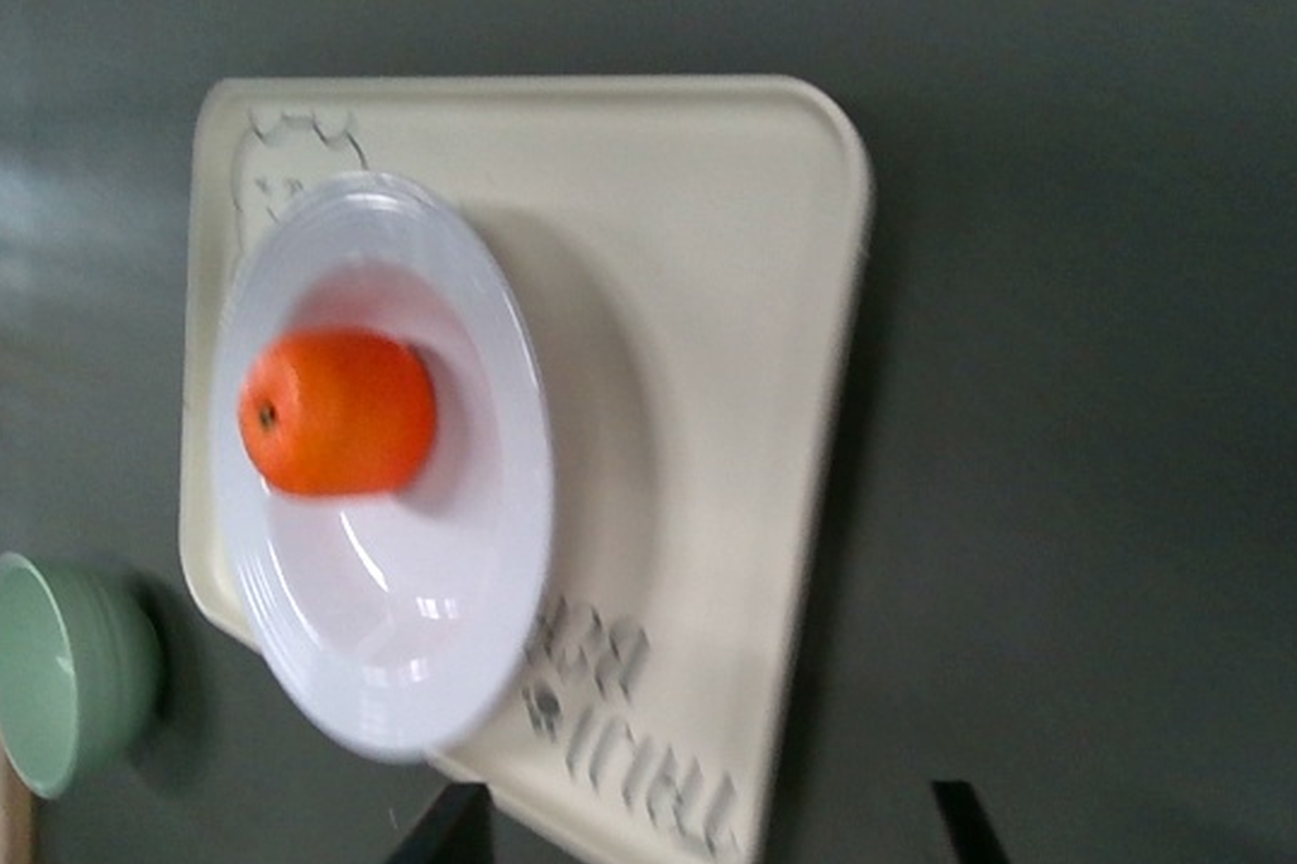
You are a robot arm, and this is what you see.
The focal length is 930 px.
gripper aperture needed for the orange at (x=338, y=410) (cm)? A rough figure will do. approx. 7 cm
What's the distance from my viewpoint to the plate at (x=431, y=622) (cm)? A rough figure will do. approx. 40 cm
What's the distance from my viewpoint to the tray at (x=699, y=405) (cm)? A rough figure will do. approx. 30 cm
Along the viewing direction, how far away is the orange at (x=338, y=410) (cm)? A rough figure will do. approx. 34 cm
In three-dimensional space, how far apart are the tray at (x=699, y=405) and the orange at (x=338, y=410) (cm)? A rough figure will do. approx. 14 cm
